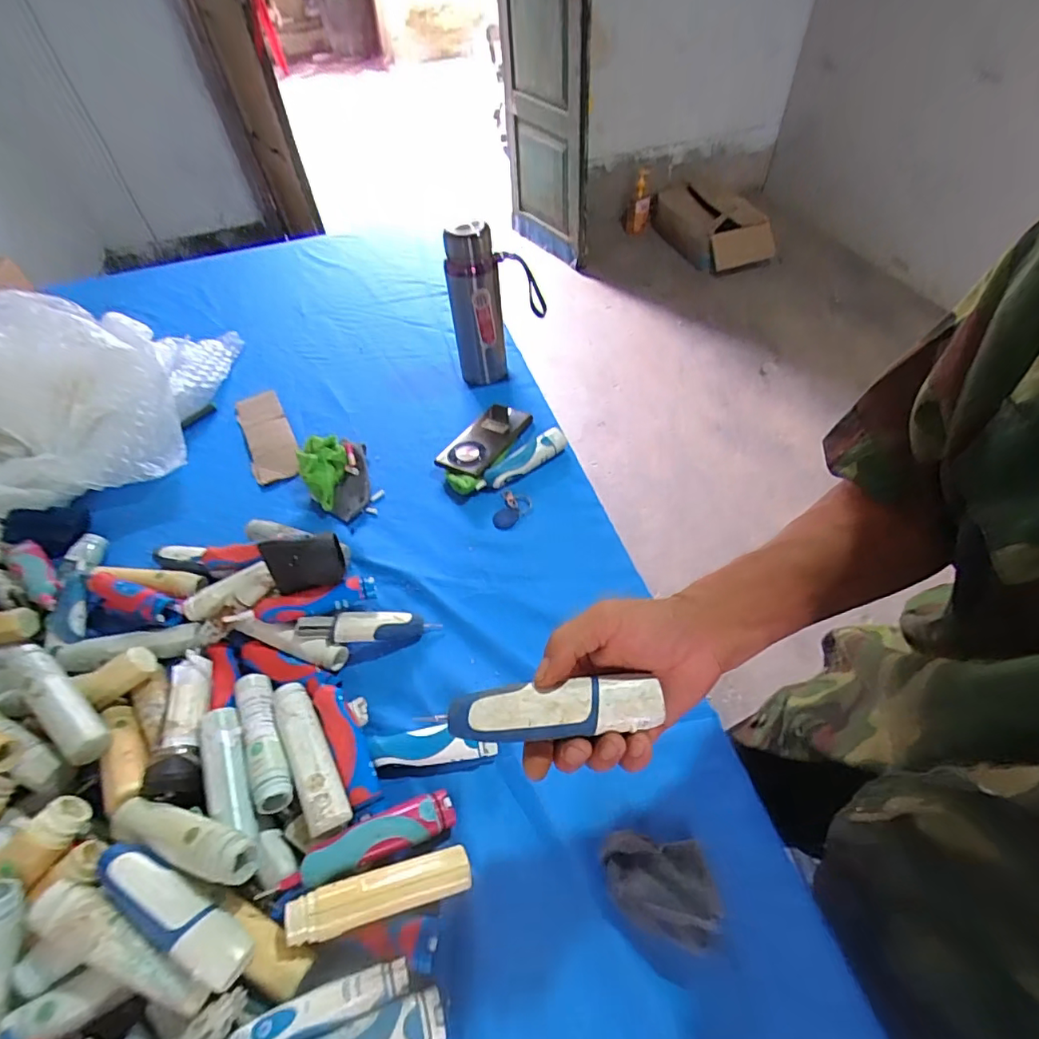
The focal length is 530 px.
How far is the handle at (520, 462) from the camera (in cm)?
75.7
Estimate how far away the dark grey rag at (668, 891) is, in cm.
44.0
